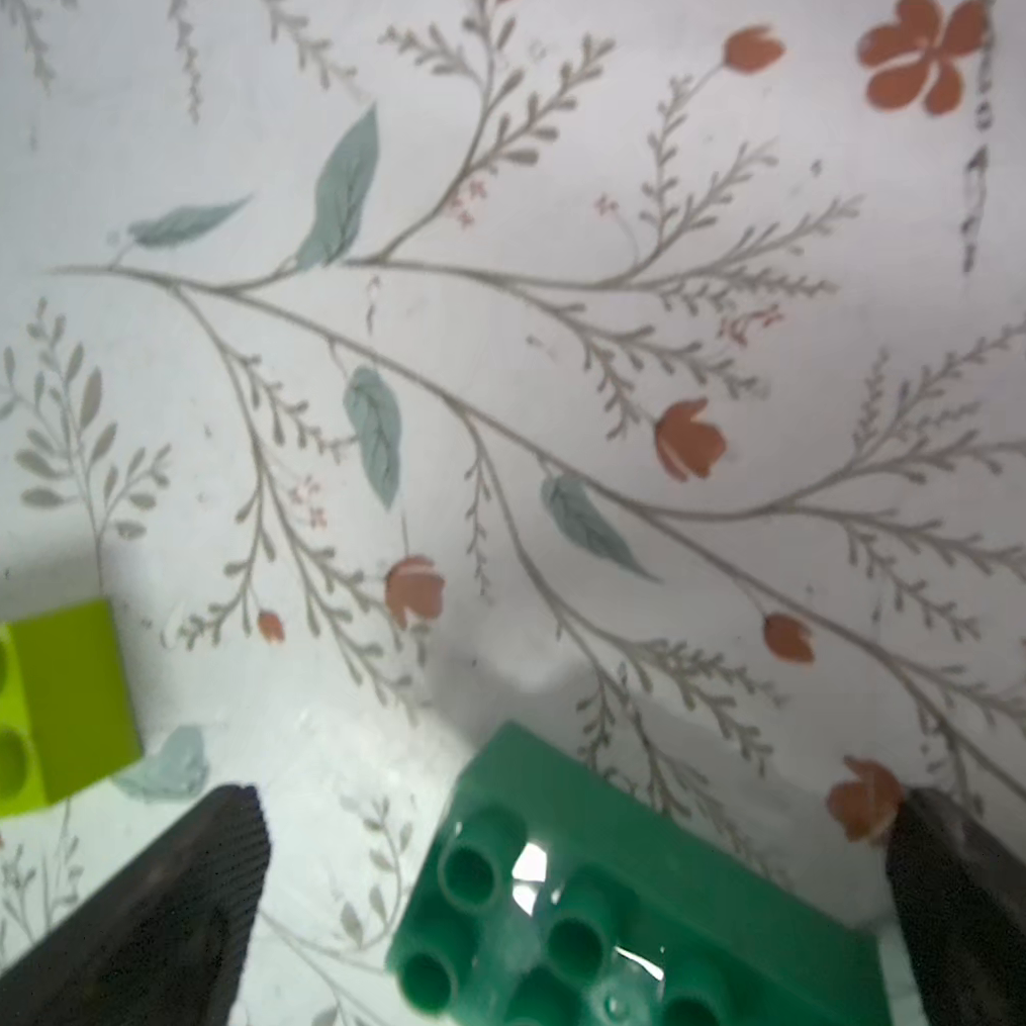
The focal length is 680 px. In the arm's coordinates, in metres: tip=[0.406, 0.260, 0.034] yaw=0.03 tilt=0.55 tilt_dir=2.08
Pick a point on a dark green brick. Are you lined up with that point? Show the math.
Dark green brick: at (625, 932)
Going straight down, the gripper lands at: (582, 832)
Offset right in the picture ≈ 0.007 m
Offset up in the picture ≈ -0.009 m
Picture right, in the arm's axes = (cos(yaw), sin(yaw)) = (cos(0.03), sin(0.03)) = (1.000, 0.030)
Picture up, in the arm's axes = (-sin(yaw), cos(yaw)) = (-0.030, 1.000)
Move = offset right × picture right + offset up × picture up = 0.007 × (1.000, 0.030) + (-0.009) × (-0.030, 1.000) = (0.007, -0.009) m
Goal = tip + move = (0.406, 0.260) + (0.007, -0.009) = (0.413, 0.251) m
Distance to move = √(0.007² + (-0.009)²) = 0.011 m
Lined up (within 0.02 m)? 0.011 < 0.02, so yes
